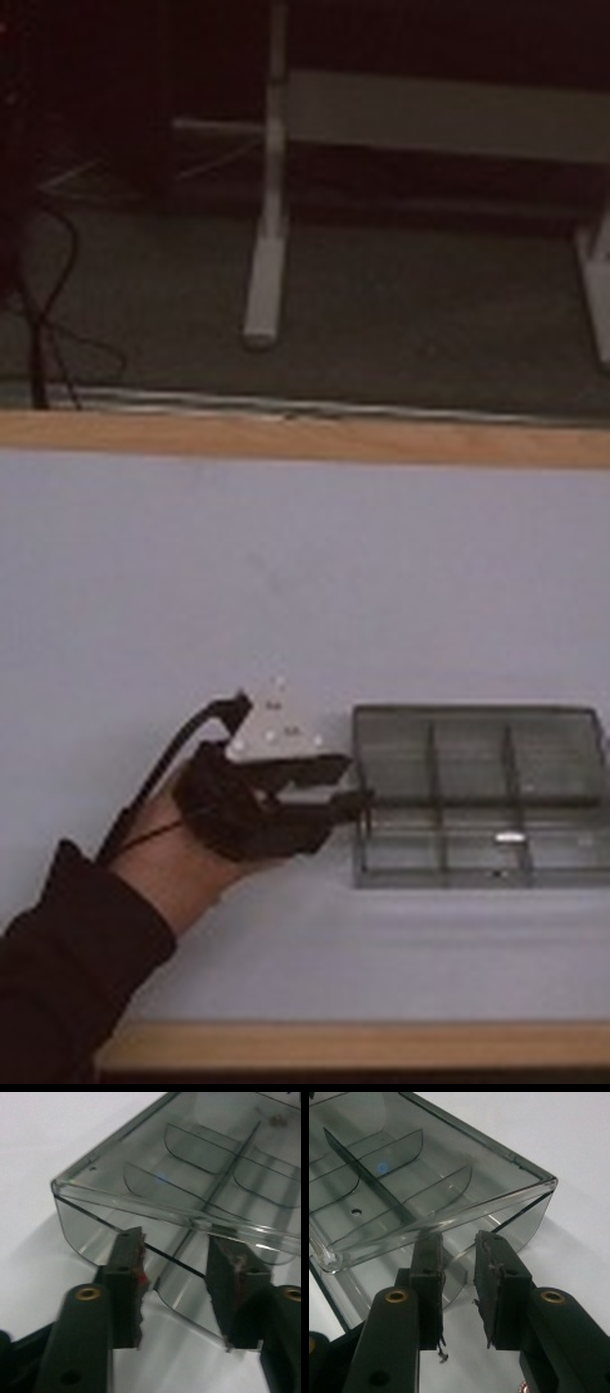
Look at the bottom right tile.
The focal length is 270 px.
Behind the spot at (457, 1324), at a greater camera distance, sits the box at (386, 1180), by 0.066 m.
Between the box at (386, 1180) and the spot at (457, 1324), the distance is 0.128 m.
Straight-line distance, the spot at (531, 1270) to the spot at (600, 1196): 0.087 m.
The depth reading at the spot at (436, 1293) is 0.077 m.
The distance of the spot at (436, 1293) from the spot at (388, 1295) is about 0.013 m.
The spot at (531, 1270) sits 0.168 m from the camera.
